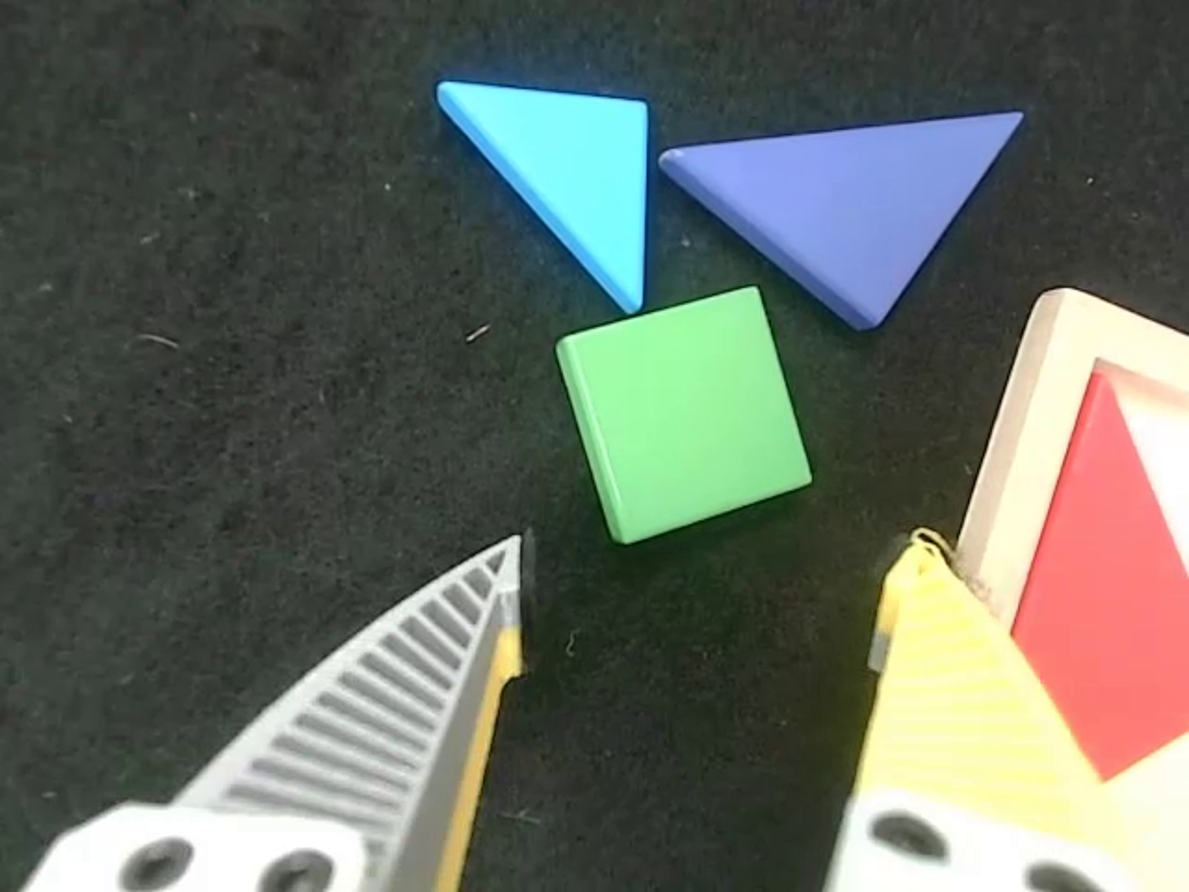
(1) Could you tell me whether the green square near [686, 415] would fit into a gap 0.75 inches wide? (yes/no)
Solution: No
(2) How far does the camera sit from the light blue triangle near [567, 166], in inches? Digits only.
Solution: 5.4
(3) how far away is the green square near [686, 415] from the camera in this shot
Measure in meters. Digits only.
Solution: 0.139
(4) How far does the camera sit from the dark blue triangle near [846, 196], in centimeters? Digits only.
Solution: 14.4
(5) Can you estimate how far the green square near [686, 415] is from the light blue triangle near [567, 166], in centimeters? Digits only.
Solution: 4.5
